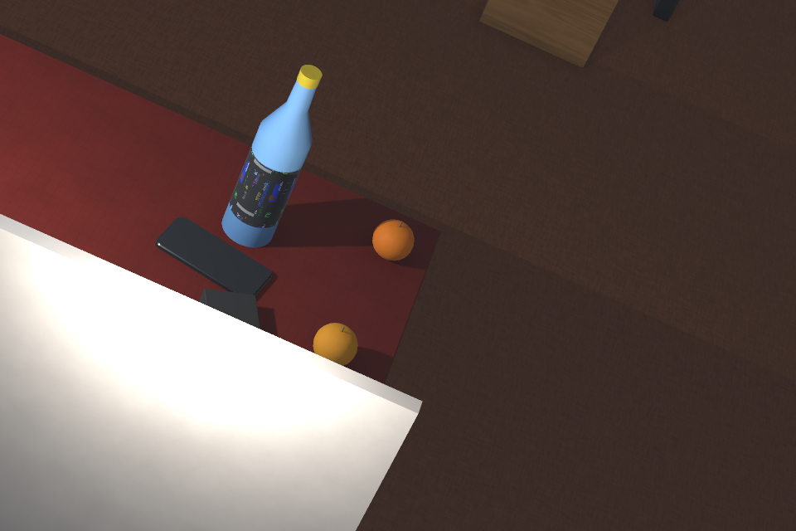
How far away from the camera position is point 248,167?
279.9cm

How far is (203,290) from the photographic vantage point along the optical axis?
2.754 m

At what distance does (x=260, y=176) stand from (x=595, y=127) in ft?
6.468

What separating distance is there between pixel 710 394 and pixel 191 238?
63.78 inches

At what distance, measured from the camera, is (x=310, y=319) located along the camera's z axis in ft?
9.231

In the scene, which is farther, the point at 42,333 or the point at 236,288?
the point at 236,288

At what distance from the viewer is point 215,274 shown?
9.189 ft

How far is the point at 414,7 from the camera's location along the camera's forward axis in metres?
4.725

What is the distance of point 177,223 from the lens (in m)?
2.845

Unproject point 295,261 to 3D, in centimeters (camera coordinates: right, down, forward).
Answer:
(-14.6, -0.5, 288.6)

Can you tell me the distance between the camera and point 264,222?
284.4cm

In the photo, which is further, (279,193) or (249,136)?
(249,136)

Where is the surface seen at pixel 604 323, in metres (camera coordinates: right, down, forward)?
(0.427, 0.119, 4.172)

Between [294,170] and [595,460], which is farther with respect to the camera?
[595,460]

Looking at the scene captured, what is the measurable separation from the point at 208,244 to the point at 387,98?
1666 millimetres

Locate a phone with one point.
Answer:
(213, 257)

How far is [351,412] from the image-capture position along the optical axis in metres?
2.193

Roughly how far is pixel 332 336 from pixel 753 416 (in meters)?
1.631
